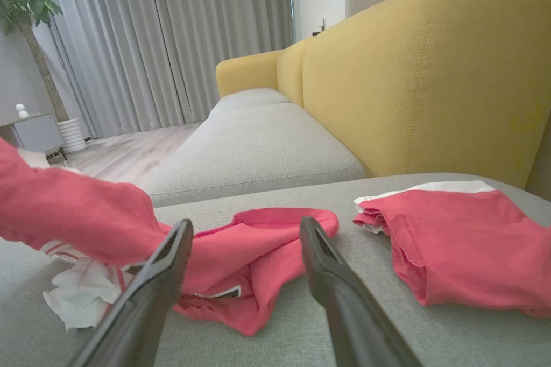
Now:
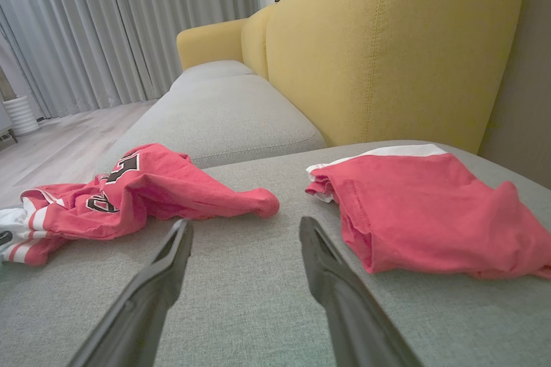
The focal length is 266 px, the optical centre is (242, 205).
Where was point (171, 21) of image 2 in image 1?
[211, 51]
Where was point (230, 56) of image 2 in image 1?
[265, 84]
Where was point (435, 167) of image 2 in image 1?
[484, 203]
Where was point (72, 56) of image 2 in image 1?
[121, 83]
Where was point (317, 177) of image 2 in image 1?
[366, 209]
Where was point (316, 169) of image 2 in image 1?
[364, 202]
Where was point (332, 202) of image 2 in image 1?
[381, 234]
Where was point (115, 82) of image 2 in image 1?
[157, 107]
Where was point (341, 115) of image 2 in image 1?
[381, 145]
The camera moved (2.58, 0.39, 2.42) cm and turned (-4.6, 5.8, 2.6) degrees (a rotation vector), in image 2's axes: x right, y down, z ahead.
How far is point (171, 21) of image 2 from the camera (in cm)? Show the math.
In image 1: (211, 51)
Lens distortion: small
Without the rotation = (211, 51) rotated by (4.6, -5.8, -2.6) degrees = (173, 20)
Shift in x = 173 - 171 = 2 px, too small to triangulate
Depth by eye ≈ 300.7 cm
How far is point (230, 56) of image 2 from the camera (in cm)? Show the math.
In image 1: (265, 84)
Lens distortion: small
Without the rotation = (265, 84) rotated by (4.6, -5.8, -2.6) degrees = (232, 57)
Shift in x = 232 - 230 = 2 px, too small to triangulate
Depth by eye ≈ 247.6 cm
